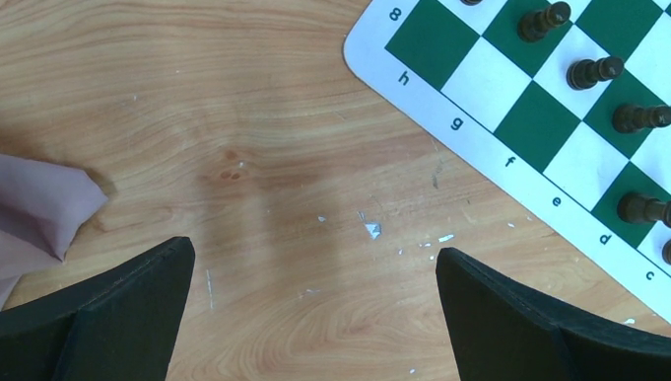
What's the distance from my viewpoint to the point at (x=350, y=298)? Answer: Estimated at 23.7 centimetres.
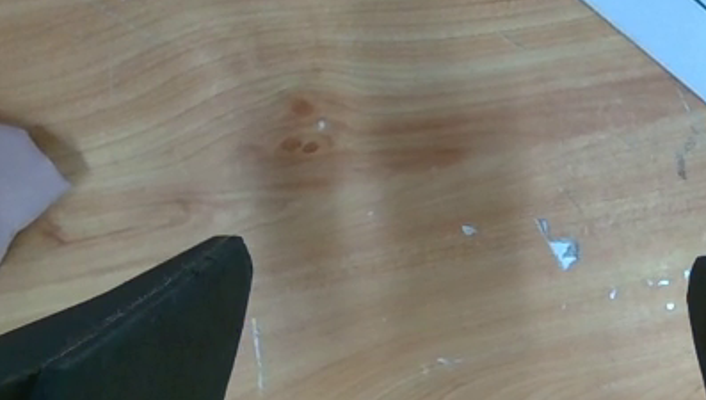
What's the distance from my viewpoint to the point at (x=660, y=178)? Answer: Estimated at 21.6 centimetres.
